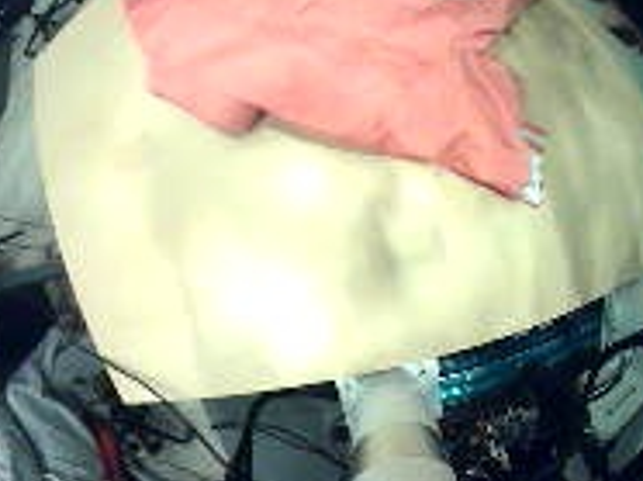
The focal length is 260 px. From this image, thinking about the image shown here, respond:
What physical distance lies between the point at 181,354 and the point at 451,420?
42.6cm

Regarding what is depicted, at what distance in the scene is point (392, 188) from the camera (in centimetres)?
26.9

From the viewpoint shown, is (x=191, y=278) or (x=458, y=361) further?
(x=458, y=361)

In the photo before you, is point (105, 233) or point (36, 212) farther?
point (36, 212)

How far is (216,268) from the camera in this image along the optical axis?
28.1 centimetres

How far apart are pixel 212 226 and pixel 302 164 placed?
120 mm

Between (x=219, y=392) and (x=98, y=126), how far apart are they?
43.0 centimetres

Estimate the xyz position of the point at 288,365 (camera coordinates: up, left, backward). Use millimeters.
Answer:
(-146, 35, -280)

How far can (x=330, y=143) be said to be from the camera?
0.886 feet

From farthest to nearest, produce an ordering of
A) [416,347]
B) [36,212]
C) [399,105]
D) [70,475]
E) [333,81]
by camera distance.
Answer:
1. [36,212]
2. [70,475]
3. [416,347]
4. [399,105]
5. [333,81]

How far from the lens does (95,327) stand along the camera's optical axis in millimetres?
297

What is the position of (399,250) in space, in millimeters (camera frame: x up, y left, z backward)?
(-9, -80, -270)

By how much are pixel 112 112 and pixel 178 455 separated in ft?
5.88

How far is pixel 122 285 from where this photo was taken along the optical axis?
0.29 meters

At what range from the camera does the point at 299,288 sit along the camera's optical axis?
27.7cm

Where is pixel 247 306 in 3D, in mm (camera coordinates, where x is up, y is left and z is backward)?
(-74, 84, -281)

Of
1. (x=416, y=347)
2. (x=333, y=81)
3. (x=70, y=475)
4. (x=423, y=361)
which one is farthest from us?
(x=70, y=475)

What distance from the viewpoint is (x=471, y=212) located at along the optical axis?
264 millimetres

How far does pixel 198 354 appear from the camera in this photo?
11.28 inches

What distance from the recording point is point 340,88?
0.23 m

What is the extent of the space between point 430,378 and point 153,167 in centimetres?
44.4

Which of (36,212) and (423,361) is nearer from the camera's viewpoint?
(423,361)

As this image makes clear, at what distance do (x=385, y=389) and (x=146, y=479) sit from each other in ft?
6.78
